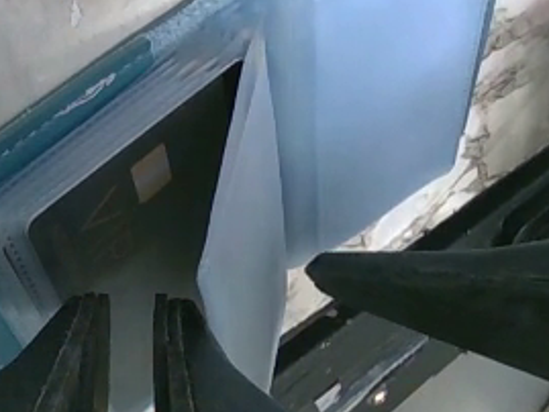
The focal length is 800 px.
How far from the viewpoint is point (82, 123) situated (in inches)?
5.54

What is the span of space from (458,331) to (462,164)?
13.3 cm

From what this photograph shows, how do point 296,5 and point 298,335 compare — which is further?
point 298,335

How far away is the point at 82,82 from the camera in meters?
0.139

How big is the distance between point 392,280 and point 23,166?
0.089 m

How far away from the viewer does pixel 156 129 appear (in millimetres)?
140

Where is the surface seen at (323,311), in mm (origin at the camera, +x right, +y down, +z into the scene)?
(18, 40, 307)

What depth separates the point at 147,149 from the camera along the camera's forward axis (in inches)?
5.59

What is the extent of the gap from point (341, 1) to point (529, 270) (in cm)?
6.7

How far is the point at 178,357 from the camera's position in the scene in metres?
0.108

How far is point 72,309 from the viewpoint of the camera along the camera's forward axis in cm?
13.0

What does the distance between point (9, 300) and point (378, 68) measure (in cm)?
9.9

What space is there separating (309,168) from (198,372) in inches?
3.97

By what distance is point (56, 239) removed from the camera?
13.5 cm

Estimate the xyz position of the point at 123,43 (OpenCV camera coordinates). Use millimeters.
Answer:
(-28, -29, 143)

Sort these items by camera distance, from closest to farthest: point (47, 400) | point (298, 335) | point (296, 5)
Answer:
point (47, 400) < point (296, 5) < point (298, 335)

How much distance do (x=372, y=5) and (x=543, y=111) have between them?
7.94 inches

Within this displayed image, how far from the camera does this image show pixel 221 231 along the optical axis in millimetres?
147

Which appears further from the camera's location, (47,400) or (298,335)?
(298,335)

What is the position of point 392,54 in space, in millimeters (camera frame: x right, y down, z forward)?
(27, -35, 189)

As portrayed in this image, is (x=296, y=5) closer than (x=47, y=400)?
No

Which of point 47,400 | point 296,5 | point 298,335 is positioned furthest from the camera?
point 298,335

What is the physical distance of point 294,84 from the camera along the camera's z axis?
0.572 feet
